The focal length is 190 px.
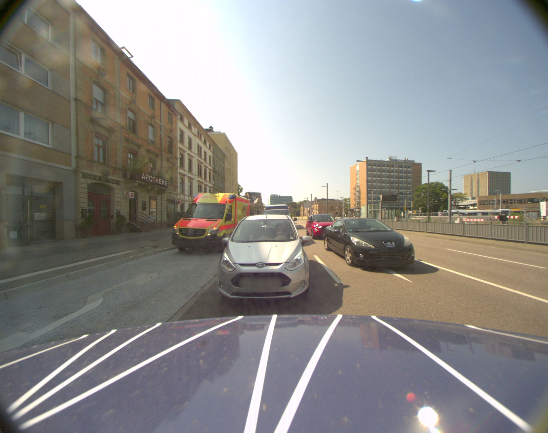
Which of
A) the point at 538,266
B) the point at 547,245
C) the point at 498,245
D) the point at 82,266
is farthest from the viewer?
the point at 498,245

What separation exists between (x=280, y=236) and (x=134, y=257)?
552cm

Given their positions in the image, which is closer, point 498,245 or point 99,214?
point 498,245

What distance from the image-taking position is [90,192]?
15464 mm

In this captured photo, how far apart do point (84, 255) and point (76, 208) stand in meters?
7.71

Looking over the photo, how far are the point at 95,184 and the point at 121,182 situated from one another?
6.55 ft

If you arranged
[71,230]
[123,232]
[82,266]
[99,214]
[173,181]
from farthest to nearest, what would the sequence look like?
[173,181] > [123,232] > [99,214] > [71,230] > [82,266]

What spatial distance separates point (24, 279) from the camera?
4526 millimetres

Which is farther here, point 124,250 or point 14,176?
point 14,176

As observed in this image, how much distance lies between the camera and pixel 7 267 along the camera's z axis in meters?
5.83

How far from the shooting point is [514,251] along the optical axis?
844 centimetres

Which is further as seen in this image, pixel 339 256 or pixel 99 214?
pixel 99 214

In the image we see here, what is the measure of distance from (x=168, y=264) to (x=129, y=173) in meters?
14.6

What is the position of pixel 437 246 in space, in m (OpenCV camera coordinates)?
(8.40, 1.44, 9.96)

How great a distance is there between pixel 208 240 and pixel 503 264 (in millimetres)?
10016

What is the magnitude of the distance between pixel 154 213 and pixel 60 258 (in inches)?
594

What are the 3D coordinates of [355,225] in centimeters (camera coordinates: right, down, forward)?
(272, 25, 653)

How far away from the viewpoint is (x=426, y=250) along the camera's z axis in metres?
8.74

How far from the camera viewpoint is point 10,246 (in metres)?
8.75

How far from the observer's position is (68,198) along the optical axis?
1226cm

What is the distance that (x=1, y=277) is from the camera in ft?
15.9

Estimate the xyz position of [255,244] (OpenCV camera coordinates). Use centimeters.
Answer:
(-53, 69, 515)

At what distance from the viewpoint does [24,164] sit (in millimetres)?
10172
